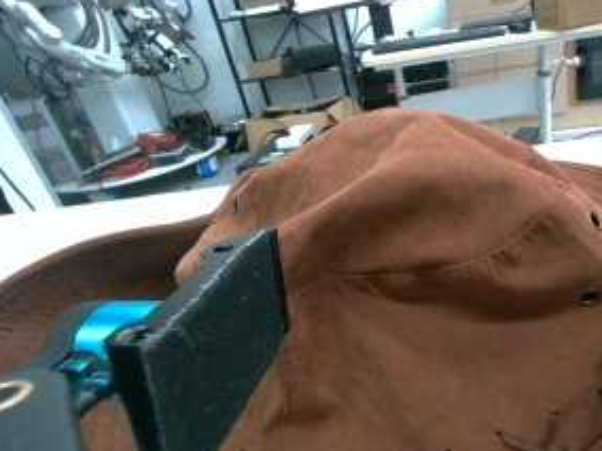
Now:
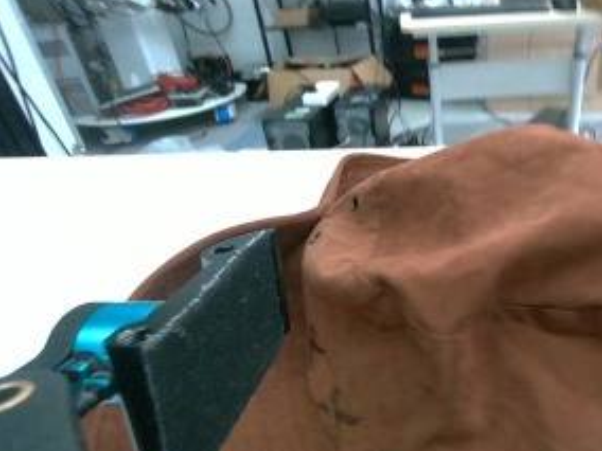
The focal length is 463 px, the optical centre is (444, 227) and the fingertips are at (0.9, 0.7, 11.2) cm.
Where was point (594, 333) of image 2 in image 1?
[444, 297]
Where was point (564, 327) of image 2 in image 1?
[413, 293]
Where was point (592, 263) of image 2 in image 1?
[418, 221]
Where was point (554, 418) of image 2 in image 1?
[402, 386]
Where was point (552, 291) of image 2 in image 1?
[383, 254]
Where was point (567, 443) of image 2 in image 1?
[417, 411]
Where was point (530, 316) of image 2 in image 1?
[373, 285]
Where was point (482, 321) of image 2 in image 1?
[320, 294]
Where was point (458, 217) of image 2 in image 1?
[312, 200]
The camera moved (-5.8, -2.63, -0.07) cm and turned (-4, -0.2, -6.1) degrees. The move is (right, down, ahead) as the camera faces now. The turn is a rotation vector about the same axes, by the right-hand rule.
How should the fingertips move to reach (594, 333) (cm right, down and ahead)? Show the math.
In image 1: (444, 297)
Lens distortion: small
Corrected for the turn = (444, 297) rotated by (4, 0.2, 6.1) degrees = (440, 264)
Disparity in x = 440 − 594 = -154 px
Pixels from centre = 440 − 444 = -4 px
Depth = (focal length × move right − pixels from centre × move ahead) / disparity = (463 × (-5.8) − (-4) × (-0.07)) / (-154) = (-2685.4 − 0.28) / (-154) = -2685.68 / (-154) = 17.4 cm
Right of the camera = (x − centre x) × depth / focal length = (594 − 444) × 17.4 / 463 = 5.6 cm
Down from the camera = (y − centre y) × depth / focal length = (333 − 227) × 17.4 / 463 = 4.0 cm
Offset = (right, down, depth) − fingertips = (5.6, 4.0, 17.4) − (0.9, 0.7, 11.2) = (4.7, 3.3, 6.2) cm
Would closing now pinch that exact spot? no
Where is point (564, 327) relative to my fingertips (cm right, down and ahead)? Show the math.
In image 1: (413, 293)
Lens distortion: small
Corrected for the turn = (413, 293) rotated by (4, 0.2, 6.1) degrees = (410, 257)
Disparity in x = 410 − 564 = -154 px
Pixels from centre = 410 − 444 = -34 px
Depth = (focal length × move right − pixels from centre × move ahead) / disparity = (463 × (-5.8) − (-34) × (-0.07)) / (-154) = (-2685.4 − 2.38) / (-154) = -2687.78 / (-154) = 17.5 cm
Right of the camera = (x − centre x) × depth / focal length = (564 − 444) × 17.5 / 463 = 4.5 cm
Down from the camera = (y − centre y) × depth / focal length = (327 − 227) × 17.5 / 463 = 3.8 cm
Offset = (right, down, depth) − fingertips = (4.5, 3.8, 17.5) − (0.9, 0.7, 11.2) = (3.6, 3.1, 6.3) cm
Would closing now pinch that exact spot? no
